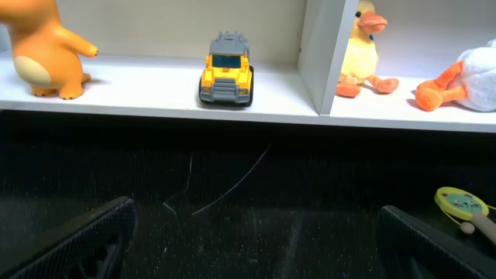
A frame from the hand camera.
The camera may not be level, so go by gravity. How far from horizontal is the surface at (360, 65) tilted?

70°.

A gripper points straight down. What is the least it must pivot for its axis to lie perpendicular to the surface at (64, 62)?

85°.

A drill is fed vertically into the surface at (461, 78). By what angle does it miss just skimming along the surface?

11°.

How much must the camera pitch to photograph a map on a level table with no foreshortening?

55°.

